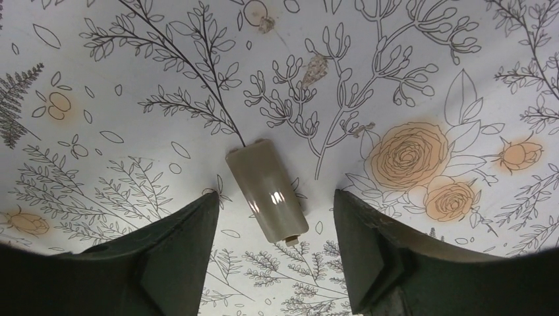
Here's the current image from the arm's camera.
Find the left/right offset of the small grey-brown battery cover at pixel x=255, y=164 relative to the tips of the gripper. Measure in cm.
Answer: With respect to the gripper tips, the lateral displacement of the small grey-brown battery cover at pixel x=255, y=164 is 1.0 cm to the left.
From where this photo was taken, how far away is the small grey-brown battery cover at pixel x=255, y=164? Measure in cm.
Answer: The camera sees the small grey-brown battery cover at pixel x=255, y=164 at a depth of 13.5 cm.
